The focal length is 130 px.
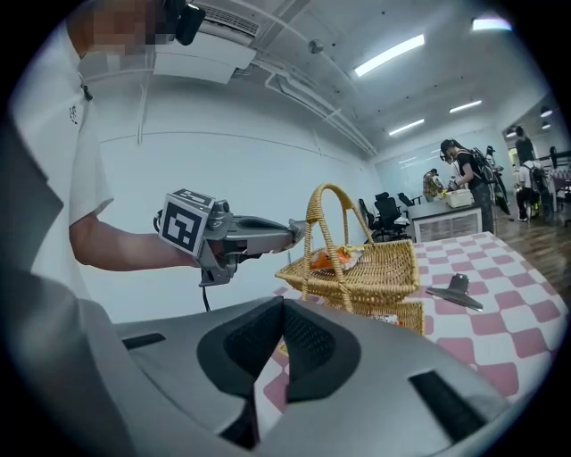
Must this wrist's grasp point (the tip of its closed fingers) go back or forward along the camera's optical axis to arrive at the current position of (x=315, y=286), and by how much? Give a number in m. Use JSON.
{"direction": "forward", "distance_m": 0.054}

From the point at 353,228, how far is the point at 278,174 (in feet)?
6.48

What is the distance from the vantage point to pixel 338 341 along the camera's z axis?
5.1 centimetres

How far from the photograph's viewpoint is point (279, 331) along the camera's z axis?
9.7 centimetres

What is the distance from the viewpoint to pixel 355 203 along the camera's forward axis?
2884mm

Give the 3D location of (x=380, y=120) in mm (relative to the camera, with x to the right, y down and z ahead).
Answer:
(3089, -3431, 3110)

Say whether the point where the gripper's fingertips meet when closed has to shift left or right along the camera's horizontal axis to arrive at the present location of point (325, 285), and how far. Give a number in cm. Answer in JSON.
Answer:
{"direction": "right", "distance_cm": 5.5}

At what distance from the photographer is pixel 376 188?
4285 millimetres

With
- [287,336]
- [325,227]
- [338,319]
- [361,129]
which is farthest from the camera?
[361,129]

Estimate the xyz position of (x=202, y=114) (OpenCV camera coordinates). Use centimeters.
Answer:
(-87.2, -118.3, 103.1)

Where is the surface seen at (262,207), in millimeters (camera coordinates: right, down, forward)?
(-225, -197, 1341)

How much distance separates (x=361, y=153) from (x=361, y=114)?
1.42 m

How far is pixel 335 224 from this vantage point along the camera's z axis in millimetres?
2168

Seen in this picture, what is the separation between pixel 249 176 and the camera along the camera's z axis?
4.254ft

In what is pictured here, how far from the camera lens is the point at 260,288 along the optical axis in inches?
46.63

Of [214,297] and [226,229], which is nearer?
[226,229]

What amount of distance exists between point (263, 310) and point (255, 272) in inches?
46.77

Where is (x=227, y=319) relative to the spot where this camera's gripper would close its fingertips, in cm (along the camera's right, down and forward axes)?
(-2.8, 0.2, -3.9)

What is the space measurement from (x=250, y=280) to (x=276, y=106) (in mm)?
2517

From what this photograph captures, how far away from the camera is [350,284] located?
129 millimetres

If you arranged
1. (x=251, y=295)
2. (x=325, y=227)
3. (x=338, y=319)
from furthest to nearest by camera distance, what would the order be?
(x=251, y=295) → (x=325, y=227) → (x=338, y=319)

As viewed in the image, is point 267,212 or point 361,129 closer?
point 267,212

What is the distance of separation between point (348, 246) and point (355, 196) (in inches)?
127.86

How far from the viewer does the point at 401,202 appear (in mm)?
3744

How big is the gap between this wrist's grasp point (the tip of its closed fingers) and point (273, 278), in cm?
127.8

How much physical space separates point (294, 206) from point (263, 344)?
159.0 centimetres

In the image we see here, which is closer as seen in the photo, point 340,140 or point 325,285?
point 325,285
